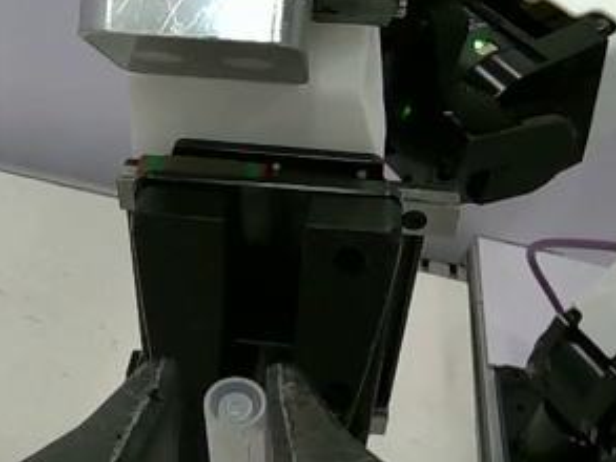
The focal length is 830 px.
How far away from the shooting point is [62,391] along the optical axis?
0.60m

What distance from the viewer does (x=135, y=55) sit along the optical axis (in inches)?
6.40

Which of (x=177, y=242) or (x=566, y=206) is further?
(x=566, y=206)

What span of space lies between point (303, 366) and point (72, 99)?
2.274 ft

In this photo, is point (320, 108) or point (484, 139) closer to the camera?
point (320, 108)

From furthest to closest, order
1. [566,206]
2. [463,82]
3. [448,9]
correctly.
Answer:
1. [566,206]
2. [463,82]
3. [448,9]

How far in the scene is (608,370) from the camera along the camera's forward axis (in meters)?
0.54

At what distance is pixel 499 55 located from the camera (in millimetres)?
294

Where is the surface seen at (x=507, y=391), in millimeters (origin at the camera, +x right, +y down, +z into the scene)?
(164, 133, 685)

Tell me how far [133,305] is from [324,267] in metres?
0.54

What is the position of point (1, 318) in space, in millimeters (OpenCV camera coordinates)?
(-247, 70, 646)

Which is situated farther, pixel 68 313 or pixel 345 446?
pixel 68 313

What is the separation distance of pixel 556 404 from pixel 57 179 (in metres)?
0.53

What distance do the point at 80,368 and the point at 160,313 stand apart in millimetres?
470

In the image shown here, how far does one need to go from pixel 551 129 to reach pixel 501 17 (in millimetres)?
48

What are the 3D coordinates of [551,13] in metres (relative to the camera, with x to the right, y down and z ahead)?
(0.089, -0.080, 0.316)

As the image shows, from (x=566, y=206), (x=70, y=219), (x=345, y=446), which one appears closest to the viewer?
(x=345, y=446)

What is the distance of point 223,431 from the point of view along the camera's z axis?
0.15m

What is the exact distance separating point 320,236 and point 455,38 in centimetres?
12.1

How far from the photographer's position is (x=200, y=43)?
0.15 meters

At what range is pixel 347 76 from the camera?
18.2 centimetres

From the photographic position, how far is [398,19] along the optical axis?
259mm

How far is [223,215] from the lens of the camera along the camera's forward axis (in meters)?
0.18
